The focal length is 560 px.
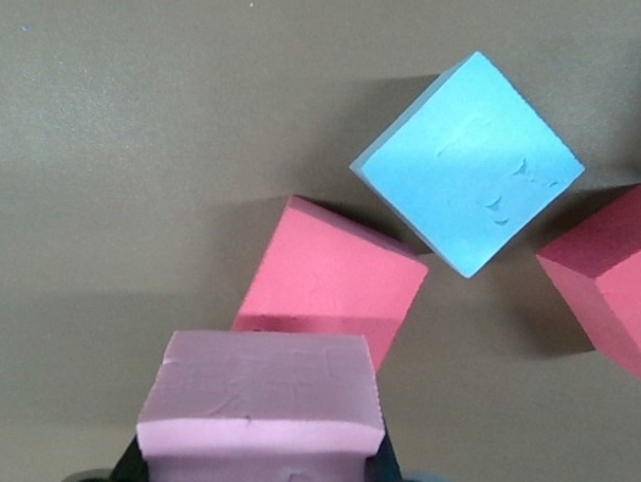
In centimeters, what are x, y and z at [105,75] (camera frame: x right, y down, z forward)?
(-10.1, -7.8, 25.9)

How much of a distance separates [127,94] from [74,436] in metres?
0.179

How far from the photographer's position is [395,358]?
28.2 centimetres

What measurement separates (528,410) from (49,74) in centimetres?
28.9

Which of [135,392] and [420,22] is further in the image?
[135,392]

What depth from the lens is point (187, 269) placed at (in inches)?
10.79

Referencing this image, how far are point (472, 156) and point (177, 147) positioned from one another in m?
0.137

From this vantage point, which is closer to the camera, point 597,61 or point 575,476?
point 597,61

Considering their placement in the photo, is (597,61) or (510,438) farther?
(510,438)

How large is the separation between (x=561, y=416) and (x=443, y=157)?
16.5 cm

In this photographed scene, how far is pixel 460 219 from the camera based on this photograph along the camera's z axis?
0.697ft

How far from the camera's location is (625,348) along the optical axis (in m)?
0.236

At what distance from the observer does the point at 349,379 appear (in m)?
0.148

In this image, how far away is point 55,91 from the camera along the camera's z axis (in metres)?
0.260

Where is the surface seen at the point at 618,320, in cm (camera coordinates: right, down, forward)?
(11.6, 3.1, 22.0)

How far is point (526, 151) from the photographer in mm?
209

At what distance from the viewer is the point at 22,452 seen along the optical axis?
0.288 metres

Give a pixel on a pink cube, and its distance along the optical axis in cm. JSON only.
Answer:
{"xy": [262, 453], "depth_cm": 12.8}
